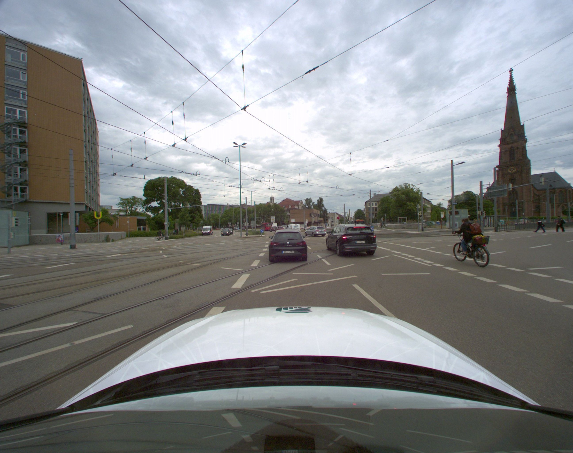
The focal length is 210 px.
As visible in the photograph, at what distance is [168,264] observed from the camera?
944cm

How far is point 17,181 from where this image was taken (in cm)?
3896

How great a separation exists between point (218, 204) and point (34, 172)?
3693 centimetres

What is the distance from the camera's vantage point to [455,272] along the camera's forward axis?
6.51 metres

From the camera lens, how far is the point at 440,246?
13.3m

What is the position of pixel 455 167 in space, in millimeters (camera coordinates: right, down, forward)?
(20177, -6924, 26308)

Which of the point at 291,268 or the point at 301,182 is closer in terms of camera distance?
the point at 291,268

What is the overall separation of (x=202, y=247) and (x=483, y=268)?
16842 millimetres

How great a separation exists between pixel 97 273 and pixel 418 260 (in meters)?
12.3

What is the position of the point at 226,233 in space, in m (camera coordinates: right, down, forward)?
(-13.57, 1.73, 45.18)

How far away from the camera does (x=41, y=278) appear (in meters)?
7.33

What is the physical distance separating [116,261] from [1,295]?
5714 mm

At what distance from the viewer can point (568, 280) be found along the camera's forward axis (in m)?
5.52

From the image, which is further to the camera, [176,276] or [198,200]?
[198,200]

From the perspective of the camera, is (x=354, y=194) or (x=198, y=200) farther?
(x=198, y=200)

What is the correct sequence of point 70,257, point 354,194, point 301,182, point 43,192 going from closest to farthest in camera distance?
point 70,257 → point 301,182 → point 354,194 → point 43,192

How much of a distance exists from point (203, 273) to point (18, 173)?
196 ft

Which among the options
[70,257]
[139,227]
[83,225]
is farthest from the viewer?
[139,227]

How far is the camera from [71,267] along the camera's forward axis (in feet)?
30.7

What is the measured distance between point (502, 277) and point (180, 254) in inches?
568

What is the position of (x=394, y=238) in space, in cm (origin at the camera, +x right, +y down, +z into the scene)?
(1100, 138, 2257)

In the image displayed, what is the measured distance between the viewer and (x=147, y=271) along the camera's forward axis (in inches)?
312

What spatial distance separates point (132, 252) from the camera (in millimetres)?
15142
